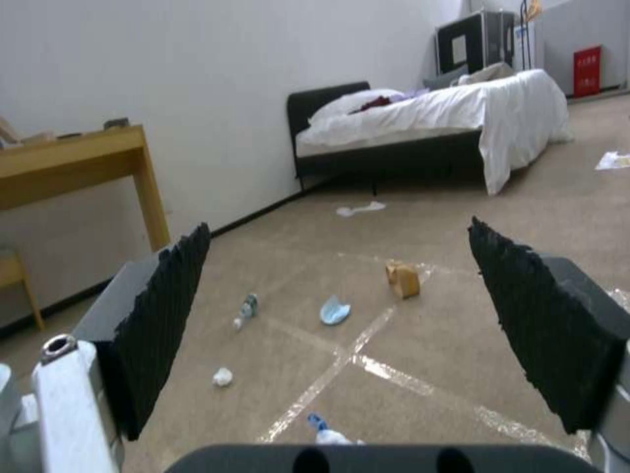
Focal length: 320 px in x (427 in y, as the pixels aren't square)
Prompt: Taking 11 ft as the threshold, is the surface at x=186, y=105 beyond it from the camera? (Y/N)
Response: N

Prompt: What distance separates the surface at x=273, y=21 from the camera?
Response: about 10.6 ft

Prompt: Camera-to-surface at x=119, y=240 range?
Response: about 7.9 ft

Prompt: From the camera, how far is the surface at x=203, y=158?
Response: about 9.2 ft

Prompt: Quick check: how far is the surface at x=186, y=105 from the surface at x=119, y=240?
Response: about 3.2 ft

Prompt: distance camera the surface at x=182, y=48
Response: about 8.7 ft

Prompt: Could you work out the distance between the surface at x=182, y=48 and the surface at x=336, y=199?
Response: about 5.4 ft

